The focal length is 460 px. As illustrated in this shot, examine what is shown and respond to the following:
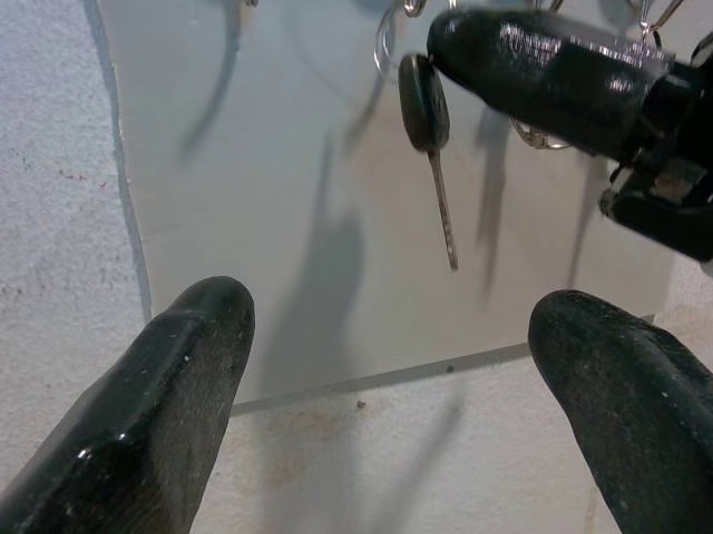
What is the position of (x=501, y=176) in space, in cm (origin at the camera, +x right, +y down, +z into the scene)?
(7.2, -4.6, 23.0)

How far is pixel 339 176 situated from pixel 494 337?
0.137 meters

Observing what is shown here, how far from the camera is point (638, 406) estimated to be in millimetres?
68

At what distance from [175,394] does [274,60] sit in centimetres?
15.2

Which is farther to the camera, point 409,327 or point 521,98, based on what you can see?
point 409,327

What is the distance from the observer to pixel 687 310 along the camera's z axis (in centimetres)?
32.2

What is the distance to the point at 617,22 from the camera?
0.719 feet

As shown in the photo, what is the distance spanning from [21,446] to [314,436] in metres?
0.135

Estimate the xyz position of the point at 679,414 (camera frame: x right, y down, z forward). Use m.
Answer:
(0.043, 0.020, 0.061)

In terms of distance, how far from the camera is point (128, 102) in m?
0.168

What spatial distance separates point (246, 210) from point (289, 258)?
0.096 feet

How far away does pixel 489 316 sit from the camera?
10.23 inches

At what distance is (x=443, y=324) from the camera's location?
0.251m

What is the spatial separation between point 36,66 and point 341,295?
148mm

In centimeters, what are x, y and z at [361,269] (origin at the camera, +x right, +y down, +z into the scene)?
(0.1, 0.2, 22.2)

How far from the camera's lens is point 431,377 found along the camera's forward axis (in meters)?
0.265

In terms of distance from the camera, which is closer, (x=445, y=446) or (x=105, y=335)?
(x=105, y=335)

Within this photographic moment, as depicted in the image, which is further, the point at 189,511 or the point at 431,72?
the point at 431,72

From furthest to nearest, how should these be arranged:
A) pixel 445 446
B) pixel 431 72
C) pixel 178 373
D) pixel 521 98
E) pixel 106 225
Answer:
1. pixel 445 446
2. pixel 106 225
3. pixel 431 72
4. pixel 521 98
5. pixel 178 373

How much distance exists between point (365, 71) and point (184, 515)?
0.175 m

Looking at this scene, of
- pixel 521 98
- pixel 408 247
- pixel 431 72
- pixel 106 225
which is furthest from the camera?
pixel 408 247

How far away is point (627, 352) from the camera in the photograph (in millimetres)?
72

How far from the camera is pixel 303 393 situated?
9.39 inches
